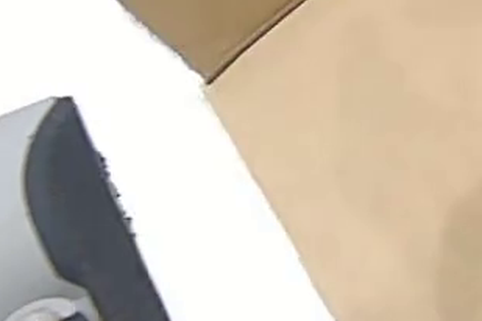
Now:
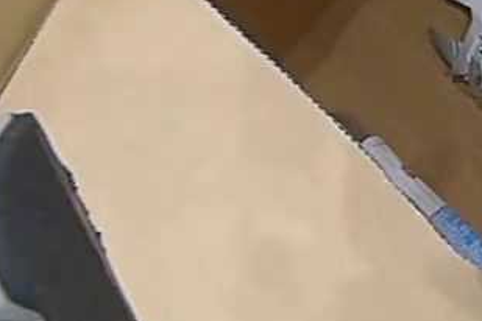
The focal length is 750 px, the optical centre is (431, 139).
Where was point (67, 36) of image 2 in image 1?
out of view
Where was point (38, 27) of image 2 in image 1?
out of view
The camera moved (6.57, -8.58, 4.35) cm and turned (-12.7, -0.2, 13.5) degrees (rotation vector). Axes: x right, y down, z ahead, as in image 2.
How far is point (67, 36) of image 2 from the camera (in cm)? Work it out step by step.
Same point in image 1: out of view, so can't triangulate
Depth: about 22.2 cm
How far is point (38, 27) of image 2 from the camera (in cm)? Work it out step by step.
Same point in image 1: out of view, so can't triangulate
Depth: about 22.9 cm
